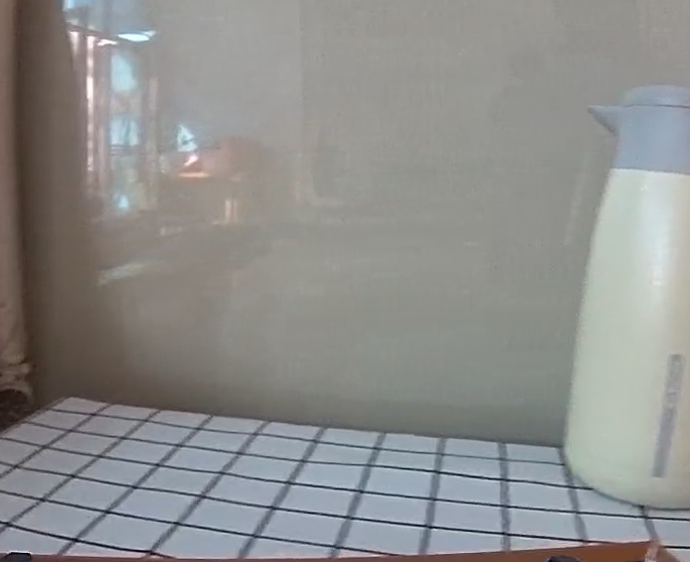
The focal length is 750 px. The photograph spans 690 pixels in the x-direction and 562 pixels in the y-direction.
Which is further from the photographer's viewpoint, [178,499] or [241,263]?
[241,263]

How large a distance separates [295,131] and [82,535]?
370 millimetres

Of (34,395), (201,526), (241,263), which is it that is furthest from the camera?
(34,395)

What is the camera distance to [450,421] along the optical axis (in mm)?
624

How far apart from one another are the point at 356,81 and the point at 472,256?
17.2 centimetres

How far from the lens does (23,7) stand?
0.656m

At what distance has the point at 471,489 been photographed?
1.599 feet

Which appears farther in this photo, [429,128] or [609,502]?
[429,128]

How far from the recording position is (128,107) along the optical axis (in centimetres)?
64.9

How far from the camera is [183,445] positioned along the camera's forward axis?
0.543m

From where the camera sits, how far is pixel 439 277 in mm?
615

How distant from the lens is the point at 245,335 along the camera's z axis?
65.1 centimetres

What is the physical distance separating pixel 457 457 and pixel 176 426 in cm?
22.2

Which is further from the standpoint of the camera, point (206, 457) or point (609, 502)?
point (206, 457)

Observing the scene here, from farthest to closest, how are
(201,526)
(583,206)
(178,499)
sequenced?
(583,206) > (178,499) > (201,526)

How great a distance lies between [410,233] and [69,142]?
12.77 inches

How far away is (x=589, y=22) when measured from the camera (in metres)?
0.568

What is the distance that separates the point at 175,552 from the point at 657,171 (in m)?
0.371

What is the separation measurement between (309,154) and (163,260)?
161mm

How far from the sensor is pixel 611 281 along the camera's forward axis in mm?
471

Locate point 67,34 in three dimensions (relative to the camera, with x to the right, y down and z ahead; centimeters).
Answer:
(-25.4, -23.8, 65.1)

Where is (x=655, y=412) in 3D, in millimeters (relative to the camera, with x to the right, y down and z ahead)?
(199, 78, 447)

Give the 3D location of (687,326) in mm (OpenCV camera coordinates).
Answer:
(216, 24, 440)
